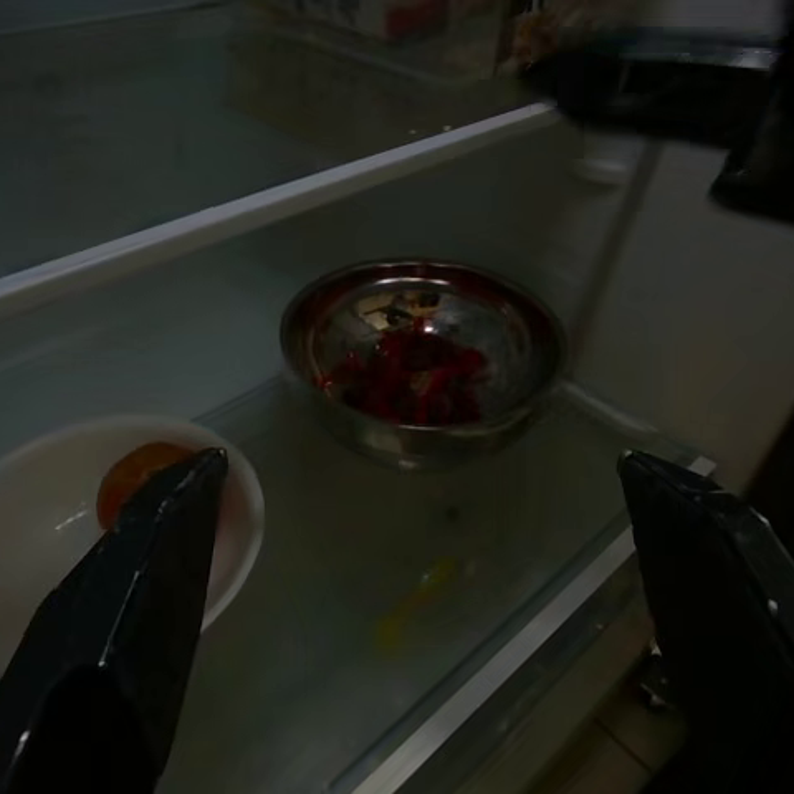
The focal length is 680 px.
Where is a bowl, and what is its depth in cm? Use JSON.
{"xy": [462, 305], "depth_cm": 47.4}
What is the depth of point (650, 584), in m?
0.096
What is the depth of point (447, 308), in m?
0.476
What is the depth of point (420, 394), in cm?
45.6
